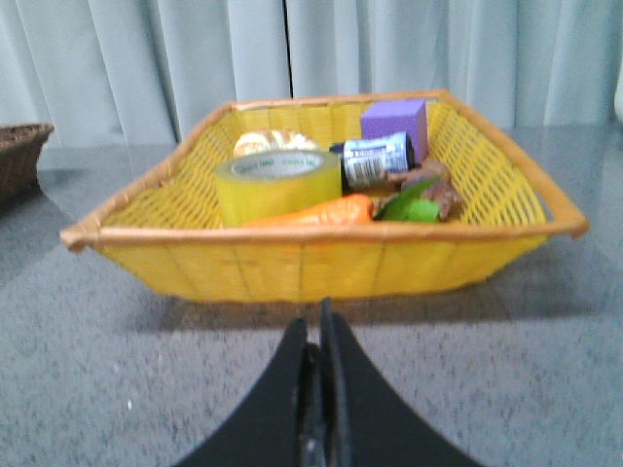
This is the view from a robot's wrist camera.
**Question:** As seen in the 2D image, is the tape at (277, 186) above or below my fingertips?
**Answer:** above

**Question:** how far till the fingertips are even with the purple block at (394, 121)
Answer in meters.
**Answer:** 0.406m

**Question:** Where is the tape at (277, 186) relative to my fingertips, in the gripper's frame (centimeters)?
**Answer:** left 2.9cm; down 3.3cm; forward 25.9cm

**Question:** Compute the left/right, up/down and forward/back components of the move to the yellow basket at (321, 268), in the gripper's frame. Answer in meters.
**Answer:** right 0.004m; down 0.052m; forward 0.155m

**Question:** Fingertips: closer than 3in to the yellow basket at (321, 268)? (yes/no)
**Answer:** no

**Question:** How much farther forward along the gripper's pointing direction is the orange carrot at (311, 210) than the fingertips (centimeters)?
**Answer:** 22.9cm

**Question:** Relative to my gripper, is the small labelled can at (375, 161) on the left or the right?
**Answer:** right

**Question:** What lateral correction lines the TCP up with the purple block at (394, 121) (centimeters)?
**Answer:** right 8.3cm

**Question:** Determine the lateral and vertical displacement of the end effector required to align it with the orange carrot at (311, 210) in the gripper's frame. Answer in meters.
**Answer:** left 0.002m; down 0.042m

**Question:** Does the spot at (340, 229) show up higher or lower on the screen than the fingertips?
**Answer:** higher

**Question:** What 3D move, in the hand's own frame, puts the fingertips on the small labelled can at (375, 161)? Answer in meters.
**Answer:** right 0.057m; down 0.033m; forward 0.345m

